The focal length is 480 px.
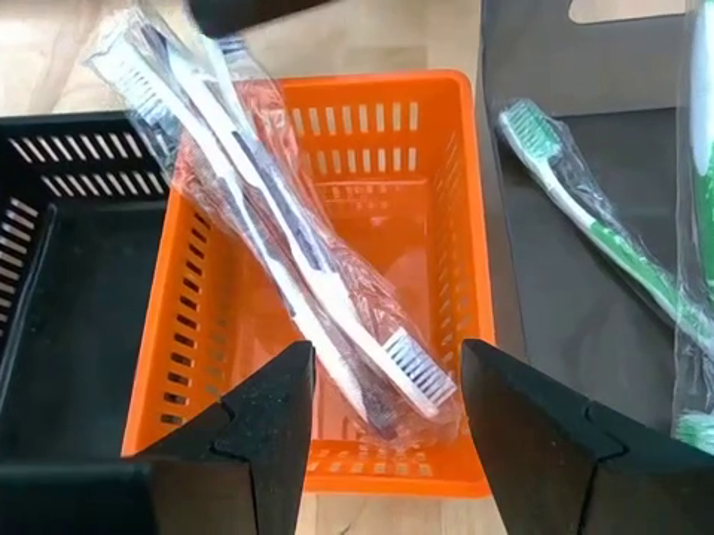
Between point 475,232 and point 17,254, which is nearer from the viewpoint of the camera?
point 475,232

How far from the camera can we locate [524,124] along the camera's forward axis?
0.696 ft

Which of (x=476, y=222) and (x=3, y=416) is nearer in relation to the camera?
(x=476, y=222)

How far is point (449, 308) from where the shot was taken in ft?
0.607

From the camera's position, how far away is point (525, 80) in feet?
0.663

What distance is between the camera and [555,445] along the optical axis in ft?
0.224

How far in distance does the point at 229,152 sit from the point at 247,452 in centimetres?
13.7

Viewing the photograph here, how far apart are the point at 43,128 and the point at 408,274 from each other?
0.171m

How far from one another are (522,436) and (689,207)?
0.458 ft

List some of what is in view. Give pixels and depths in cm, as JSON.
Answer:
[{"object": "orange basket", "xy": [446, 223], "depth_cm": 19.6}]

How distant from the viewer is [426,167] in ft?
0.728

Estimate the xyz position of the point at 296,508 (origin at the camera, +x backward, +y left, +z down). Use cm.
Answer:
(-8.6, 1.1, 4.4)

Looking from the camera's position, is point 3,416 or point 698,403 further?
point 3,416

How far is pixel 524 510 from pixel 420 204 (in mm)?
164

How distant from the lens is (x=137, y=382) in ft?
0.486

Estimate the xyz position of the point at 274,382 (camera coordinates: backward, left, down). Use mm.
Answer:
(-82, 14, 20)

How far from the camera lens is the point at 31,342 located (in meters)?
0.217

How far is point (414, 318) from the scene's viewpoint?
0.680 feet
